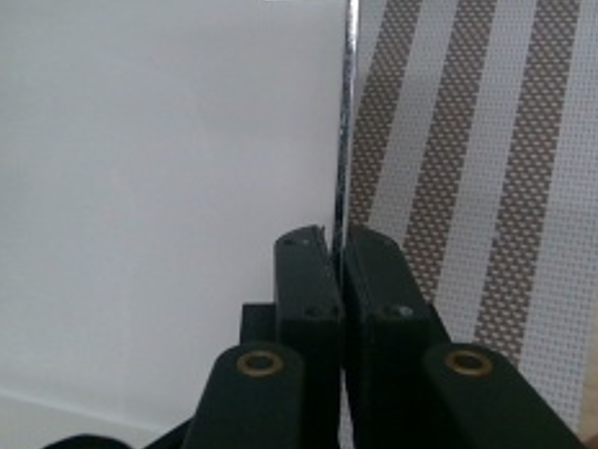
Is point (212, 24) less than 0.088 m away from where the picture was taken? No
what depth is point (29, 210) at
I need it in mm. 170 mm
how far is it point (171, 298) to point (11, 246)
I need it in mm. 63 mm
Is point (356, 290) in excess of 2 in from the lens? Yes
